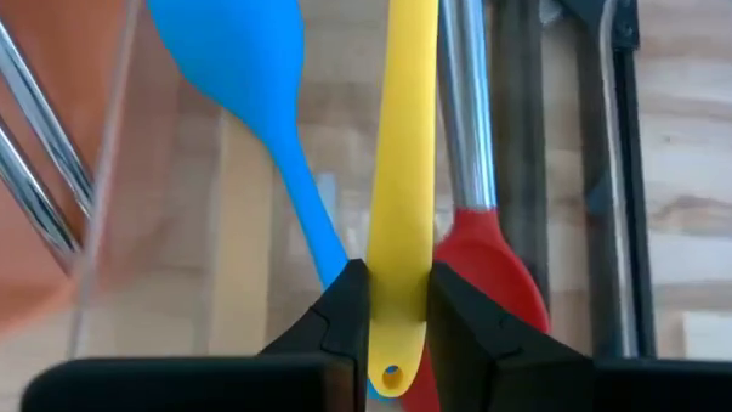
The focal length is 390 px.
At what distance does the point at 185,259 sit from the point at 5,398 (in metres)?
0.094

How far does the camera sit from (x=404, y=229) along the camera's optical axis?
0.097 m

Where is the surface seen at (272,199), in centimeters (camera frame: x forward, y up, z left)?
(20.3, 0.3, 4.8)

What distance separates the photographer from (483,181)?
16.8 cm

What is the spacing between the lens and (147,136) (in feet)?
0.652

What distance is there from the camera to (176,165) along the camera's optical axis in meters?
0.199

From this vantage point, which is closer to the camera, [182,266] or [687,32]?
[182,266]

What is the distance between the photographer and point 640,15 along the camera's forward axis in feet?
0.814

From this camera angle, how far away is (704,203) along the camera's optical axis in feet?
0.755

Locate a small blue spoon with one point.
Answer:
[232, 51]

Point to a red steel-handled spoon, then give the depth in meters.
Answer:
[487,264], 0.167 meters

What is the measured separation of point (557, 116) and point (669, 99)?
7.5 cm

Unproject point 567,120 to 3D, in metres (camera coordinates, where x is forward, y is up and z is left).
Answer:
(0.232, 0.049, -0.117)

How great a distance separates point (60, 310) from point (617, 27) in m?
0.329

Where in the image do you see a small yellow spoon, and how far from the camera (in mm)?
(407, 136), 98 mm

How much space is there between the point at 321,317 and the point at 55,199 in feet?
0.576

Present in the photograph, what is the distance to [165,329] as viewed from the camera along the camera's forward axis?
0.185m

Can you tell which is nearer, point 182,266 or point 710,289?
point 182,266

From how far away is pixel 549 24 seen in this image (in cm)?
23.5
